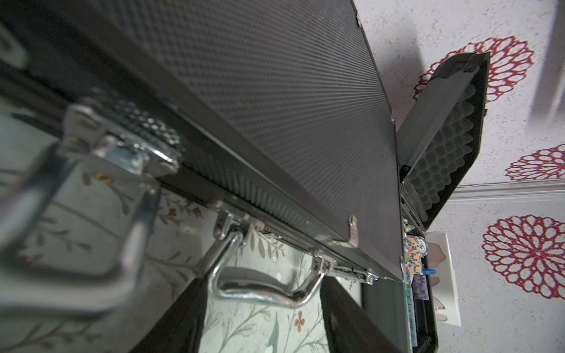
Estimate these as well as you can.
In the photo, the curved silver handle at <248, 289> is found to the left of the gripper.
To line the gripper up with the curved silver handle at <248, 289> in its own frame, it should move 1.2cm left and 2.0cm down.
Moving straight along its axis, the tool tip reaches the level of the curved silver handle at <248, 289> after 1.2cm.
